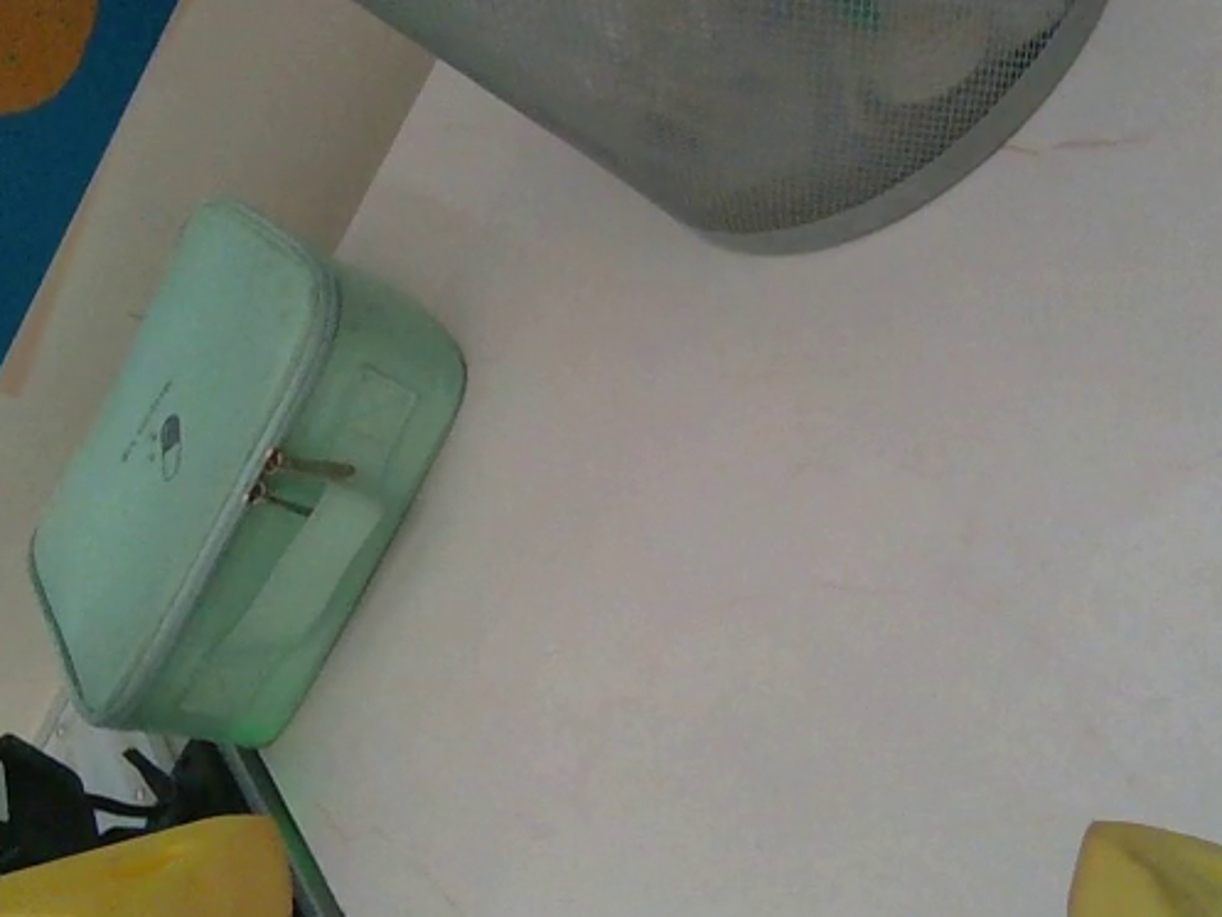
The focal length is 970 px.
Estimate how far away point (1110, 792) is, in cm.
25.1
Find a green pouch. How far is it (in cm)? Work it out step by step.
Position in the image: (229, 522)
Edges: (120, 727), (348, 269)
Apparent span = √((348 − 120)² + (727 − 269)²) = 512 px
Real span ≈ 24.3 cm
Depth = focal length × real span ÷ apparent span = 970 × 24.3 ÷ 512 = 46.0 cm
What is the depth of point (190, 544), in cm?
44.3
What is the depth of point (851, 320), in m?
0.348
